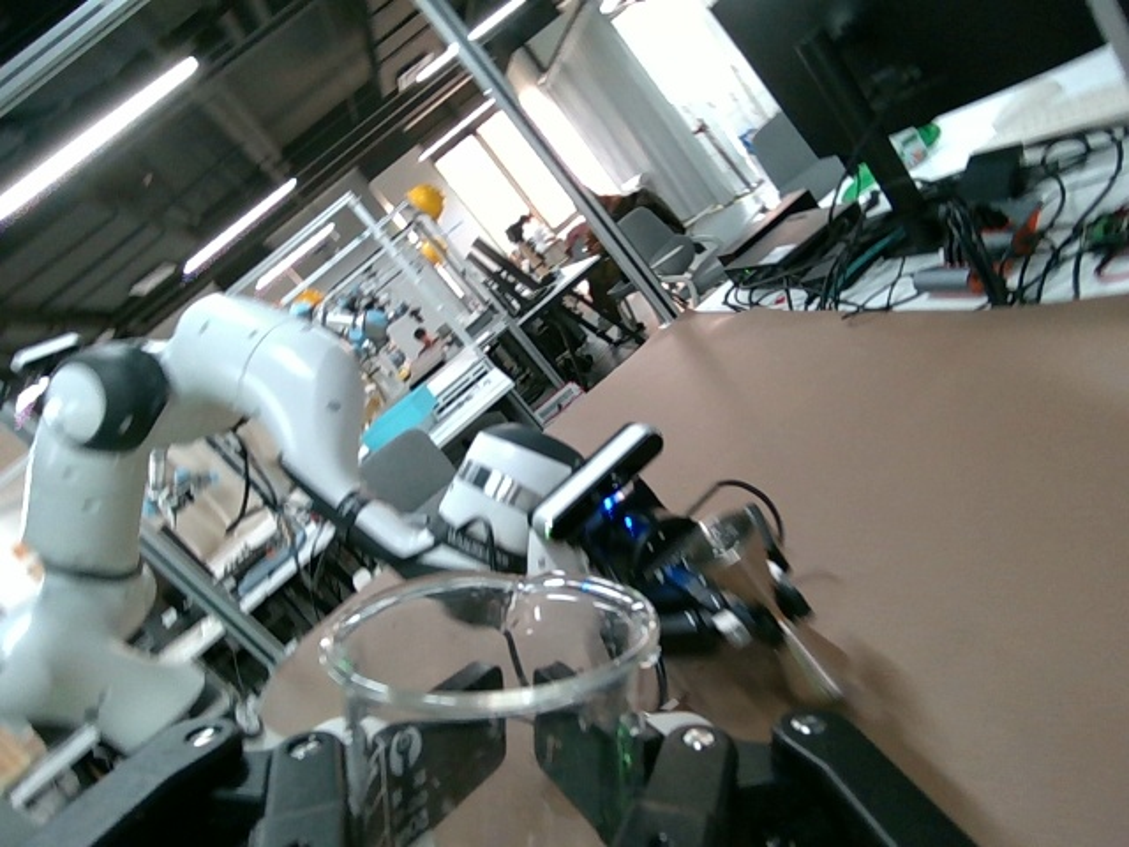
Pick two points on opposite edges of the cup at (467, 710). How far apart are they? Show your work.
Real size ≈ 4.9 cm
Edge pixels: (346, 710), (641, 710)
Apparent size = 641 − 346 = 295 px
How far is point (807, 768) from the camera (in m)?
0.10
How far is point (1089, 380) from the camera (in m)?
0.53
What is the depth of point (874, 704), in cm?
42.9
